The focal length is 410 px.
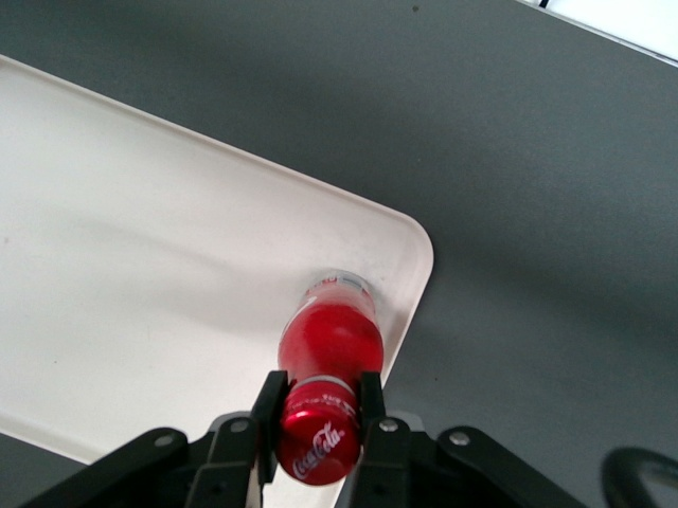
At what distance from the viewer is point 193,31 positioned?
0.969ft

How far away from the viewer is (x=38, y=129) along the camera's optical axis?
29.9cm

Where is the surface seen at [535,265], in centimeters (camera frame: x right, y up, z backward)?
(14.6, -0.8, -31.0)

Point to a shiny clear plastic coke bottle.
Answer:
[332,333]

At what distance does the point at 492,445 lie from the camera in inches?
3.90

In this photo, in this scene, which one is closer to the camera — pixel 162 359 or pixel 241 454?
pixel 241 454

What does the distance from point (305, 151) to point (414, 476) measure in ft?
0.824

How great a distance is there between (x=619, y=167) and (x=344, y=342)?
0.887 ft

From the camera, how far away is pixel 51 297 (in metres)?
0.308

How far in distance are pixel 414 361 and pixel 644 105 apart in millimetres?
258

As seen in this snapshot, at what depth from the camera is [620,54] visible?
0.299m

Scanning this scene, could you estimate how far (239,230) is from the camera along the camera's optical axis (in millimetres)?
305

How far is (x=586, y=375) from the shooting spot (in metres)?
0.316

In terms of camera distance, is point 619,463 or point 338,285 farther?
point 619,463

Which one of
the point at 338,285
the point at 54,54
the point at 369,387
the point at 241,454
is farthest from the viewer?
the point at 54,54

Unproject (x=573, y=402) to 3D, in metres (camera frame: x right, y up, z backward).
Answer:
(0.180, -0.117, -0.318)

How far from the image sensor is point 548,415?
0.318m

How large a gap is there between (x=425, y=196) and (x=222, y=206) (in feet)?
0.495
